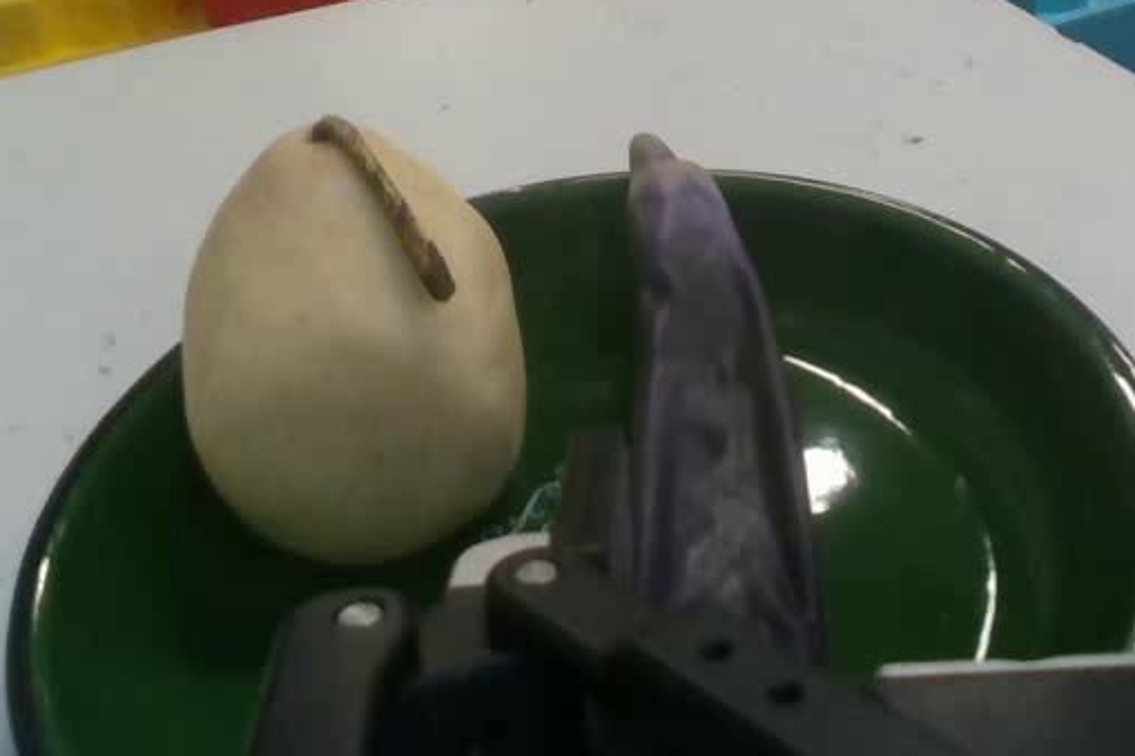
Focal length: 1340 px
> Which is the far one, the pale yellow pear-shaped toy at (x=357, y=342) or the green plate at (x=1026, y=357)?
Comparing the green plate at (x=1026, y=357) and the pale yellow pear-shaped toy at (x=357, y=342), the more distant object is the green plate.
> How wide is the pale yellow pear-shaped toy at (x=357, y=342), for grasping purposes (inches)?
The pale yellow pear-shaped toy at (x=357, y=342) has a width of 2.6 inches.
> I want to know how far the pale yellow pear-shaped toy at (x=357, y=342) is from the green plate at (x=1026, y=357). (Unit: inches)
The straight-line distance between the pale yellow pear-shaped toy at (x=357, y=342) and the green plate at (x=1026, y=357) is 5.7 inches.
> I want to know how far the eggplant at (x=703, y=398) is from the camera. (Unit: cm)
From where the picture was taken, the eggplant at (x=703, y=398) is about 26.9 centimetres away.
